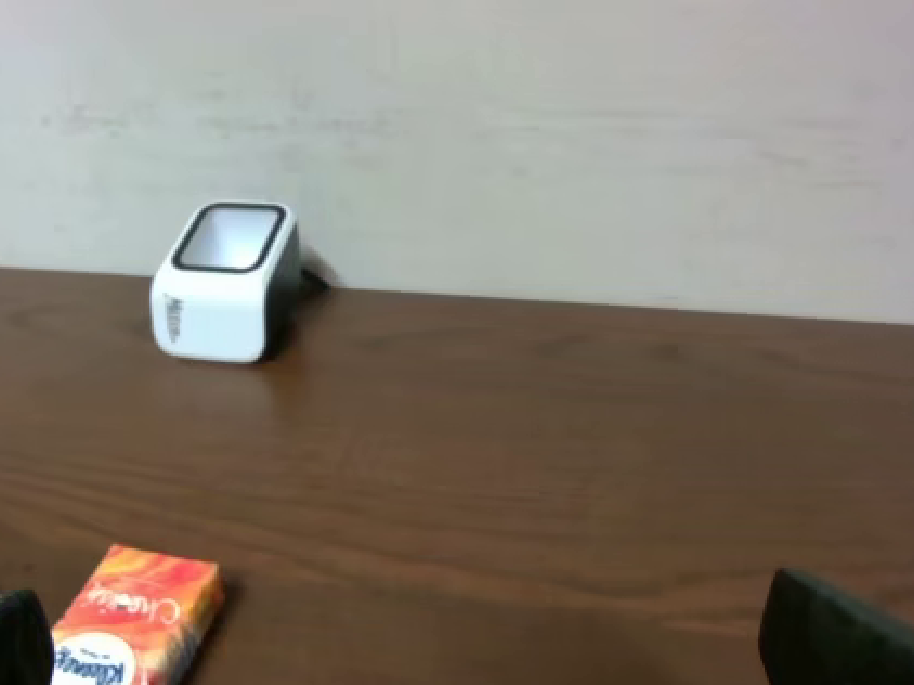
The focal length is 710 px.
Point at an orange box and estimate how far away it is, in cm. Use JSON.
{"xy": [133, 625], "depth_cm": 27.3}
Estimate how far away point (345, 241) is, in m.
0.618
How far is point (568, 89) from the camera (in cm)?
52.3
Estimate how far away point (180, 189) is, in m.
0.626
